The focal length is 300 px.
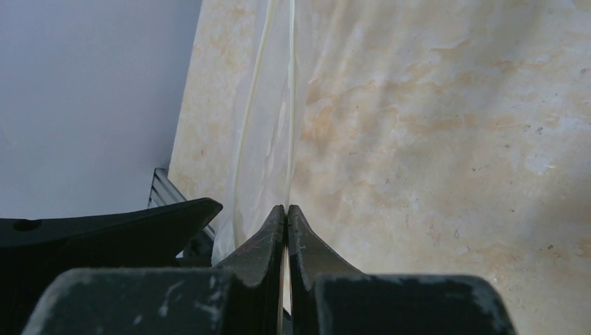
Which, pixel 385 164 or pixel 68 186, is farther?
pixel 68 186

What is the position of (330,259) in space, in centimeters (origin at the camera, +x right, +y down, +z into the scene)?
(1.0, 2.5, 8.3)

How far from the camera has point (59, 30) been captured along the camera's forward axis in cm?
47.0

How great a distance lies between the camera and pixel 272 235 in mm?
103

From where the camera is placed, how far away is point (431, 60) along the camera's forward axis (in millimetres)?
240

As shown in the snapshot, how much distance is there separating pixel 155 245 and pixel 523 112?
0.774ft

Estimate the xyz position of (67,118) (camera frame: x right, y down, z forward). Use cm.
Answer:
(-39.7, -8.9, 52.0)

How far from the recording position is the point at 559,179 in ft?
0.599

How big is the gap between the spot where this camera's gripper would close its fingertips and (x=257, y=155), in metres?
0.255

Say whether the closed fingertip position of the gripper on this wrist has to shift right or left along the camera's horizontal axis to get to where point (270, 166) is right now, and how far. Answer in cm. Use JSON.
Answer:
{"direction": "left", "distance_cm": 2.8}

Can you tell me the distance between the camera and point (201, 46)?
0.526m

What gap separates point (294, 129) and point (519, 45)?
0.217 metres

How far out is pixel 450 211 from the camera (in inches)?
8.95

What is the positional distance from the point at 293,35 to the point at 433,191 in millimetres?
237

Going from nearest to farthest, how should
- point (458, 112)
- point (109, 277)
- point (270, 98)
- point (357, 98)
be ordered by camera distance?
point (109, 277) → point (458, 112) → point (357, 98) → point (270, 98)

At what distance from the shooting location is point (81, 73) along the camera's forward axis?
50.8 centimetres

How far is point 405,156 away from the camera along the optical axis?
25.4 cm

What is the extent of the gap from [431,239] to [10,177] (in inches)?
25.32

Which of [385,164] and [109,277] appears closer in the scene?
[109,277]

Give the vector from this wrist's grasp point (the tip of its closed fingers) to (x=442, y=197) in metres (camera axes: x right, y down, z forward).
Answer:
(0.117, 0.001, 0.083)

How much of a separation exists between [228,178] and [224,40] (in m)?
0.218

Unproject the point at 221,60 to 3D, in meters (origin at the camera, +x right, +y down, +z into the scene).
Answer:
(-0.117, -0.172, 0.473)

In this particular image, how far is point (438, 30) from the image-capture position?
0.237 metres

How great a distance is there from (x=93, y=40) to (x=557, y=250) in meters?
0.650

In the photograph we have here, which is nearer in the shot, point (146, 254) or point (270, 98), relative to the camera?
point (146, 254)

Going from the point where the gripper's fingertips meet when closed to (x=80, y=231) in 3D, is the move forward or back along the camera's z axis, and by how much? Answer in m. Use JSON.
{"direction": "back", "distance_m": 0.022}

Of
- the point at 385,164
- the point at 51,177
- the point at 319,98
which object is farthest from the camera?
the point at 51,177
